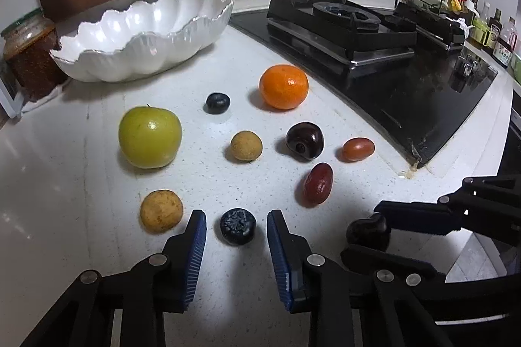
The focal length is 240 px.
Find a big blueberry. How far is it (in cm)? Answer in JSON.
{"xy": [237, 226], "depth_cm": 13.0}
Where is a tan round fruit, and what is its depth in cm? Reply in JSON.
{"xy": [162, 210], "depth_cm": 12.9}
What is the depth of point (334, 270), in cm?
6.8
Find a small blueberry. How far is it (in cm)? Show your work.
Position in the image: (217, 103)
Edges: (205, 100), (228, 107)
Span in the image = sqrt((228 - 205)^2 + (107 - 100)^2) = 24 px
Physical span ≈ 2.2 cm
Depth = focal length * physical span / span in the image = 240 * 2.2 / 24 = 22.0 cm
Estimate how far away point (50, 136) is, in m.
0.22
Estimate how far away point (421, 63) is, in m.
0.29
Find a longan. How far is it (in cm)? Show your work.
Position in the image: (246, 146)
Edges: (229, 146), (262, 146)
Span in the image = 262 - 229 = 33 px
Physical span ≈ 2.3 cm
Depth = focal length * physical span / span in the image = 240 * 2.3 / 33 = 16.7 cm
